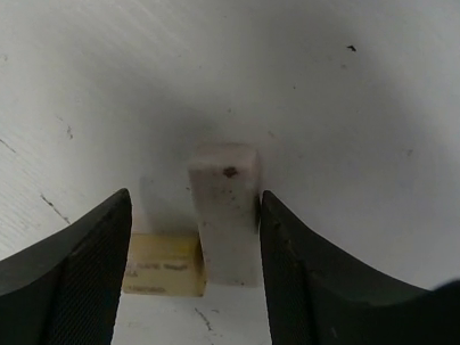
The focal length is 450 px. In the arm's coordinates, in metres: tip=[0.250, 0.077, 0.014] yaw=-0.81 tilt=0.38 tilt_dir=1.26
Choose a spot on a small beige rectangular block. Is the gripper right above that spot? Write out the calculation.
Small beige rectangular block: pixel (224, 206)
Going straight down, the gripper lands at: (194, 199)
Error right in the image ≈ 0.011 m
Error up in the image ≈ 0.002 m
Image right, in the arm's axes = (cos(yaw), sin(yaw)) = (cos(-0.81), sin(-0.81)) = (0.689, -0.724)
Image up, in the arm's axes = (-sin(yaw), cos(yaw)) = (0.724, 0.689)
Move = error right × image right + error up × image up = 0.011 × (0.689, -0.724) + 0.002 × (0.724, 0.689) = (0.009, -0.007) m
Target = tip + move = (0.250, 0.077) + (0.009, -0.007) = (0.259, 0.070) m
Length of the move = √(0.009² + (-0.007)²) = 0.011 m
Lined up (within 0.02 m)? 0.011 < 0.02, so yes
